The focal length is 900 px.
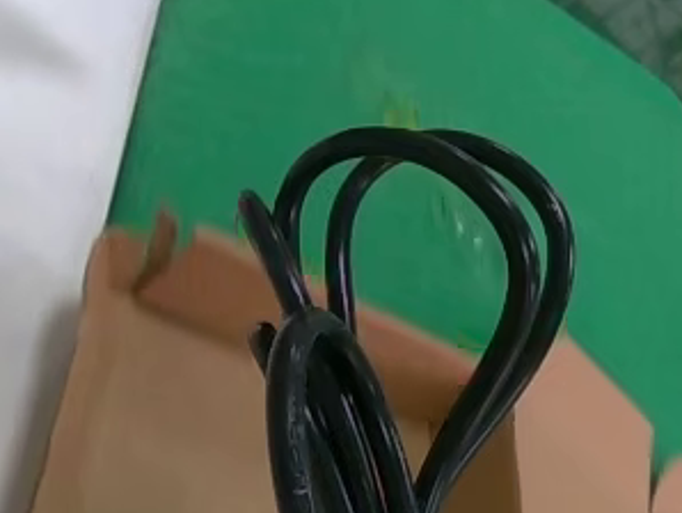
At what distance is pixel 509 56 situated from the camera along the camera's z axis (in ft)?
2.399

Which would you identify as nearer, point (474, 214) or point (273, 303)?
point (273, 303)

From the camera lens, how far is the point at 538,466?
0.422 meters

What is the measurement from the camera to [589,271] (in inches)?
25.24

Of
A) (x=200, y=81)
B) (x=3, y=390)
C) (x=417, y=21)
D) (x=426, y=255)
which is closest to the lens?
(x=3, y=390)

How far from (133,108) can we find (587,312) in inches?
13.23

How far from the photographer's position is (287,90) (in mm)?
530

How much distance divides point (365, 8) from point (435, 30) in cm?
7.0

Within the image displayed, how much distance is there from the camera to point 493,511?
0.406 metres

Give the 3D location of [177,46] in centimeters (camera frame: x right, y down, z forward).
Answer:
(-9.0, -11.5, 48.7)

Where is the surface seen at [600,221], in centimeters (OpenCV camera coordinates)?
(19.7, -2.7, 68.7)

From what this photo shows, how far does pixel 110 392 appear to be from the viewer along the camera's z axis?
0.352 meters

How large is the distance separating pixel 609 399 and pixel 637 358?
133 millimetres

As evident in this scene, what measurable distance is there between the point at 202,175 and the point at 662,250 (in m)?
0.431

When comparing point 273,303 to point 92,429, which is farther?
point 273,303

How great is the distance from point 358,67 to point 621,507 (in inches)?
12.24

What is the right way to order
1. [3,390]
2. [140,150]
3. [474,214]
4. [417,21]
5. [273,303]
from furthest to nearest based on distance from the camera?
1. [417,21]
2. [474,214]
3. [140,150]
4. [273,303]
5. [3,390]

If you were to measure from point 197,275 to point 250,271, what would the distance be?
22 millimetres

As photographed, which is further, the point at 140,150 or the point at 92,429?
the point at 140,150

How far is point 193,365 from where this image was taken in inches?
15.15

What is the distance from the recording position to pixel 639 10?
341.9 centimetres

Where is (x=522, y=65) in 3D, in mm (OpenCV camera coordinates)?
(149, -157, 736)

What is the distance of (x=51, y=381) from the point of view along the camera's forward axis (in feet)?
1.146
